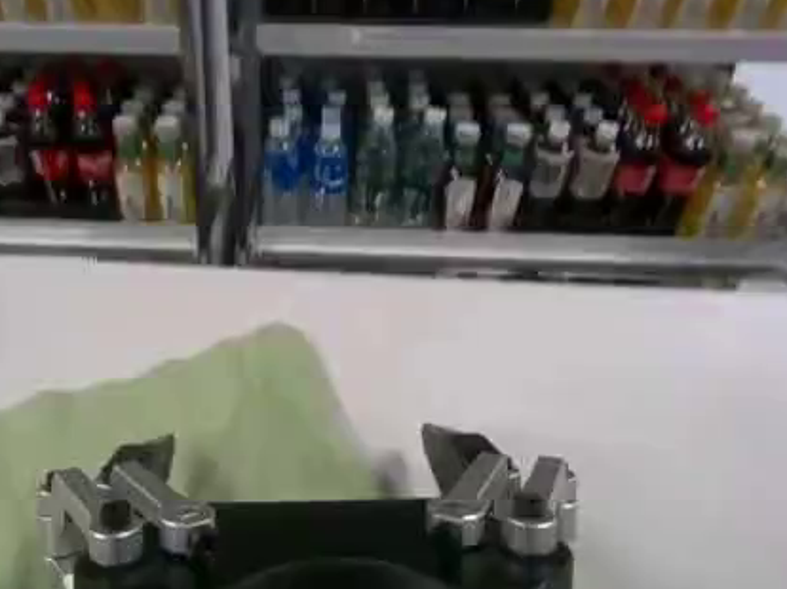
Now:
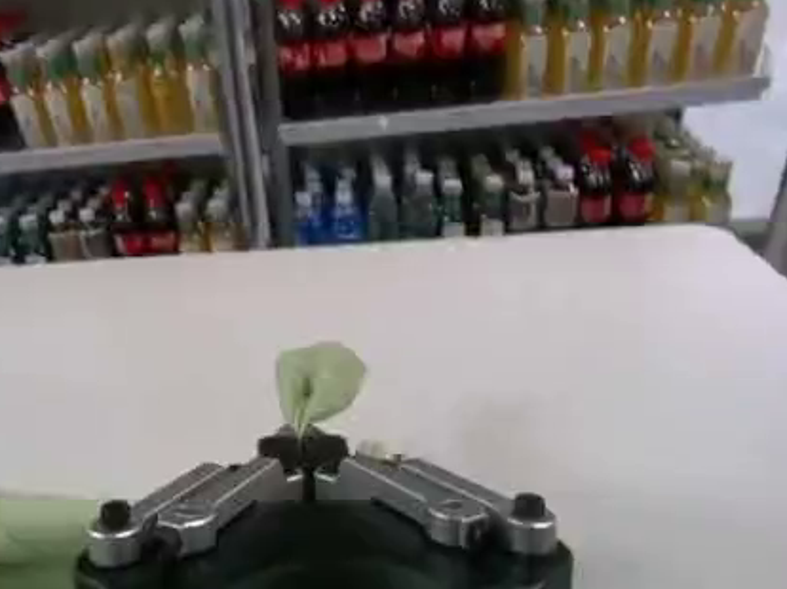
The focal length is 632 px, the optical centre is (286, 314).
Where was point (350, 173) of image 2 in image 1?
[341, 100]
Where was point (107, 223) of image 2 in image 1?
[21, 132]
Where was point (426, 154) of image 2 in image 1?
[436, 86]
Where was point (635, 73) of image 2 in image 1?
[723, 10]
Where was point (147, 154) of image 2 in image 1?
[77, 46]
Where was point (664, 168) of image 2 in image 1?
[725, 139]
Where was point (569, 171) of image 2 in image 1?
[612, 129]
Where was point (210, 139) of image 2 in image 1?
[163, 34]
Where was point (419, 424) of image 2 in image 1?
out of view
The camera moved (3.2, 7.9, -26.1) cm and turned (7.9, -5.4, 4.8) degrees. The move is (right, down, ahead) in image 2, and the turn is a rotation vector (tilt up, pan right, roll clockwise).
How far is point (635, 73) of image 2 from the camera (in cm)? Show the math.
Match in image 1: (723, 10)
Lens distortion: small
Without the rotation = (723, 10) rotated by (-7.9, 5.4, -4.8) degrees = (762, 57)
Disparity in x = 762 - 635 = 127 px
Pixels from centre = 762 - 286 = 476 px
Depth = (focal length * move right - pixels from centre * move ahead) / disparity = (632 * 3.2 - 476 * (-26.1)) / 127 = (2022.4 - (-12423.6)) / 127 = 14446 / 127 = 113.7 cm
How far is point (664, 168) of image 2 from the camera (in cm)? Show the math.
Match in image 1: (725, 139)
Lens distortion: small
Without the rotation = (725, 139) rotated by (-7.9, 5.4, -4.8) degrees = (789, 181)
Disparity in x = 789 - 664 = 125 px
Pixels from centre = 789 - 286 = 503 px
Depth = (focal length * move right - pixels from centre * move ahead) / disparity = (632 * 3.2 - 503 * (-26.1)) / 125 = (2022.4 - (-13128.3)) / 125 = 15150.7 / 125 = 121.2 cm
